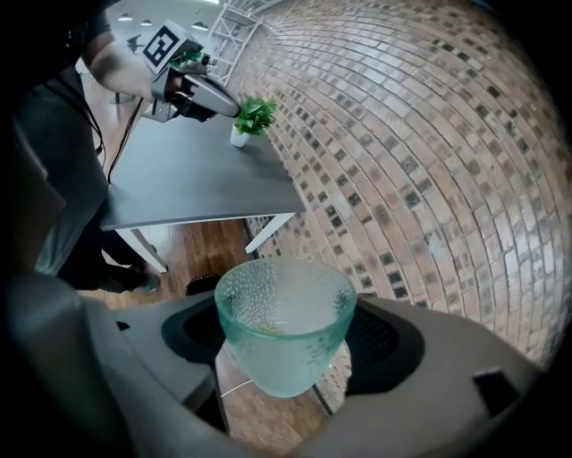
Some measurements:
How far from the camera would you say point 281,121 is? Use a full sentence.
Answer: In this image, the depth of point 281,121 is roughly 74.5 cm.
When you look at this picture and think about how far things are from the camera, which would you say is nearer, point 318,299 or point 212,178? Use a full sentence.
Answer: Comparing how far point 318,299 and point 212,178 are from the camera, the nearer is point 318,299.
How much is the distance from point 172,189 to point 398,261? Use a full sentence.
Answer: The Euclidean distance from point 172,189 to point 398,261 measures 81.1 cm.
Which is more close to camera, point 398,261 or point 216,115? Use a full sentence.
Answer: Of point 216,115 and point 398,261, the one nearer the lens is point 398,261.
